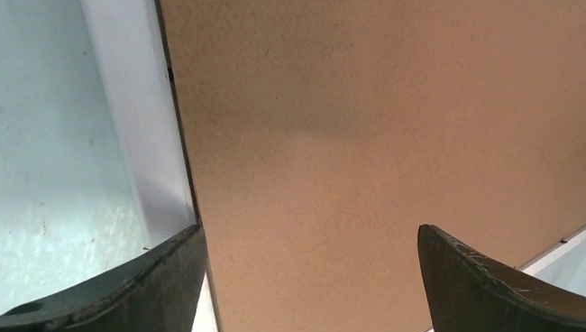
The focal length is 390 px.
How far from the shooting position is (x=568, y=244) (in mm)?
388

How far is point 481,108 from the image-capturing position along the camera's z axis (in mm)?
241

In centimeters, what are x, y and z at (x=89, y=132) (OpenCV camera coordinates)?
(-7.3, -1.2, 14.6)

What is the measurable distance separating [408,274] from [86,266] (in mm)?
198

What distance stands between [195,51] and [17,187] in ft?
0.255

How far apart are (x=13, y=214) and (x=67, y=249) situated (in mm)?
23

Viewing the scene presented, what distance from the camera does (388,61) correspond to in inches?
7.51

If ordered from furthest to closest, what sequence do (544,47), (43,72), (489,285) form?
(544,47), (43,72), (489,285)

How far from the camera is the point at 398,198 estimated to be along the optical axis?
22.9 cm

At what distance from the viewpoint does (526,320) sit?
2.66 inches

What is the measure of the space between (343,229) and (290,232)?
3.4cm

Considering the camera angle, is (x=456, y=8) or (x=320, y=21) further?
(x=456, y=8)

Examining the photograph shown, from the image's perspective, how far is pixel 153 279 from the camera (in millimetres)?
95

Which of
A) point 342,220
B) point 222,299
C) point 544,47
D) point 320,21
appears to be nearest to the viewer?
point 320,21

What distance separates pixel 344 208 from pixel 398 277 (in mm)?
83

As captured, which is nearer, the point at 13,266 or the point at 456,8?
the point at 13,266

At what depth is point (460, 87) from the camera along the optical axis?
0.736 ft

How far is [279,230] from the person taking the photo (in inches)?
7.63

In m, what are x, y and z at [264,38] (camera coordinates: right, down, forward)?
(-0.011, -0.051, 0.158)

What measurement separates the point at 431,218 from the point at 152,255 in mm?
196

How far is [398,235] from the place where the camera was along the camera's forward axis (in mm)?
243

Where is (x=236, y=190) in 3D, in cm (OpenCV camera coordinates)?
(-2.5, 1.1, 17.4)

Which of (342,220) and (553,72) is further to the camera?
(553,72)
